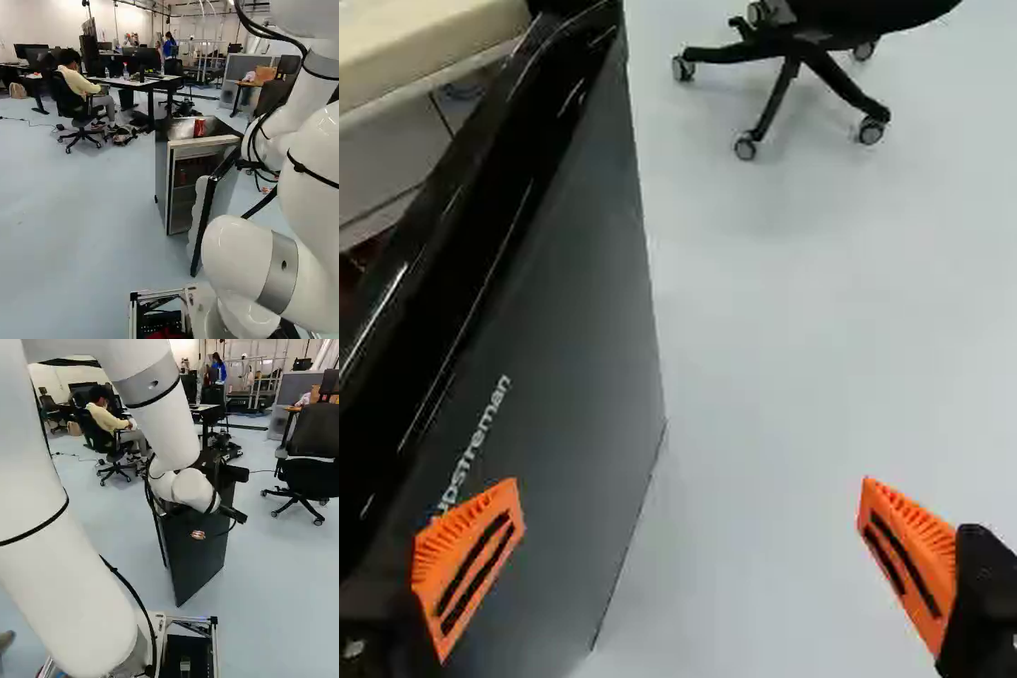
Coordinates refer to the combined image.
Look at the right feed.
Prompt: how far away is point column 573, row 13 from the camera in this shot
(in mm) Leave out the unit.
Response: 240

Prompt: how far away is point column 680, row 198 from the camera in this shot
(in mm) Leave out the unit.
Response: 1257

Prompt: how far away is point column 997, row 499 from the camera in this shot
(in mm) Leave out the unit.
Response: 863

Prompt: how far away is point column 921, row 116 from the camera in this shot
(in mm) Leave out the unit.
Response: 1410

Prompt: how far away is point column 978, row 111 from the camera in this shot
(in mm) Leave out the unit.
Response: 1421

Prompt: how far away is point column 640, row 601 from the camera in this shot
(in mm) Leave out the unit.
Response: 778

